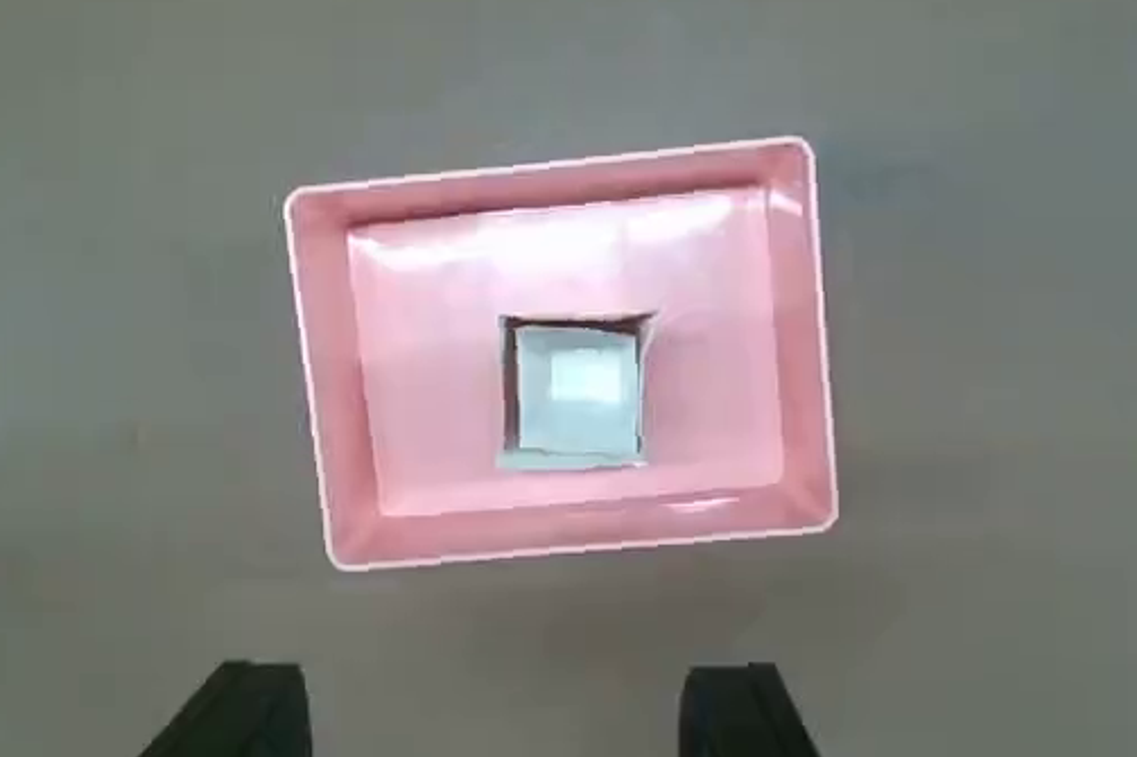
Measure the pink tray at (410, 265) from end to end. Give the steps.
True span ≈ 32.2 cm
Opposite edges: (307, 379), (822, 333)
Apparent span = √((822 − 307)² + (379 − 333)²) = 517 px
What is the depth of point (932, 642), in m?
0.64
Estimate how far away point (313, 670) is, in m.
0.67
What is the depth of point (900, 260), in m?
0.62
